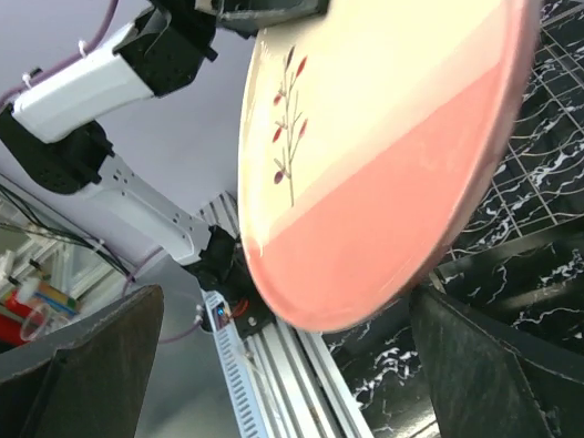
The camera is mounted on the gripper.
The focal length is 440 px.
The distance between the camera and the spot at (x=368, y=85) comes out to 6.0 inches.
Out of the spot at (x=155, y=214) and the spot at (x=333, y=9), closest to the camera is the spot at (x=333, y=9).
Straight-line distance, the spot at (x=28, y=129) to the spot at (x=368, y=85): 17.7 inches.
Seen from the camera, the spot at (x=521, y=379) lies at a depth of 3.1 inches.
